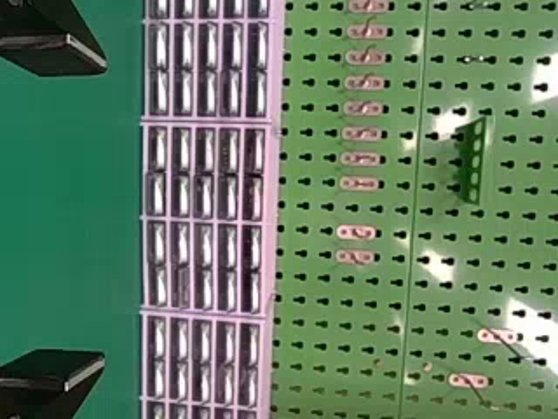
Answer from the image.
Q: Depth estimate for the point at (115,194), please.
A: 59.3 cm or so.
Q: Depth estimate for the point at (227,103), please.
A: 64.1 cm or so.
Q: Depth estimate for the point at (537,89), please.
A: 71.5 cm or so.
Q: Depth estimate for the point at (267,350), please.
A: 72.3 cm or so.
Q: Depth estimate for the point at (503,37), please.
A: 71.4 cm or so.
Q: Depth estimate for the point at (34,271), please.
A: 43.5 cm or so.
